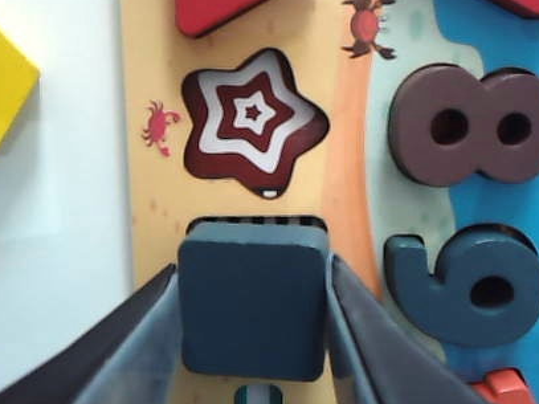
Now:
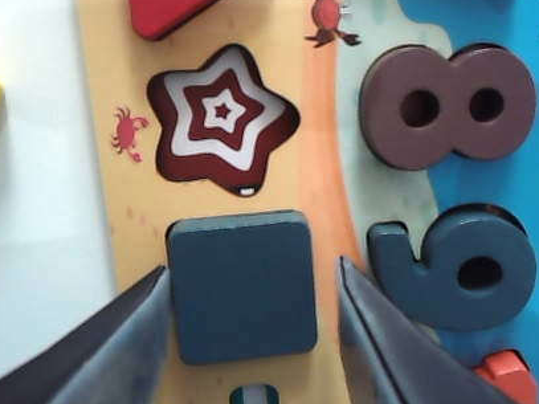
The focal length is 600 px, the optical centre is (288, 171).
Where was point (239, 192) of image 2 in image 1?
[261, 194]
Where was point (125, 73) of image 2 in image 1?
[161, 67]
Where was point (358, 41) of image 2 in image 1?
[393, 56]
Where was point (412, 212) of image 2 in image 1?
[430, 227]
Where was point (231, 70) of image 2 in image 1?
[265, 73]
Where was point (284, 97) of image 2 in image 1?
[315, 104]
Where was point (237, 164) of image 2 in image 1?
[263, 166]
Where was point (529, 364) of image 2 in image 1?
[529, 384]
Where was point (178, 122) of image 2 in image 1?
[208, 120]
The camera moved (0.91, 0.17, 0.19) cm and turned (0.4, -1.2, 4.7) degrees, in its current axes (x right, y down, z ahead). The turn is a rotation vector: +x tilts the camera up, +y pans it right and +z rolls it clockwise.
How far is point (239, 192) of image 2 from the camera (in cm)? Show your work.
In image 1: (261, 194)
Lens distortion: small
With the camera's turn undone = (261, 194) rotated by (-0.4, 1.2, -4.7) degrees = (276, 200)
Parallax in x = 276 - 239 = 37 px
Pixels from centre = 276 - 288 = -12 px
Depth = (focal length * move right - pixels from centre * move ahead) / parallax = (600 * 0.91 - (-12) * 0.19) / 37 = (546 - (-2.28)) / 37 = 548.28 / 37 = 14.8 cm
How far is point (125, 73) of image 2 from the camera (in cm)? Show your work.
In image 1: (161, 67)
Lens distortion: small
With the camera's turn undone = (161, 67) rotated by (-0.4, 1.2, -4.7) degrees = (166, 82)
Parallax in x = 166 - 125 = 41 px
Pixels from centre = 166 - 288 = -122 px
Depth = (focal length * move right - pixels from centre * move ahead) / parallax = (600 * 0.91 - (-122) * 0.19) / 41 = (546 - (-23.18)) / 41 = 569.18 / 41 = 13.9 cm
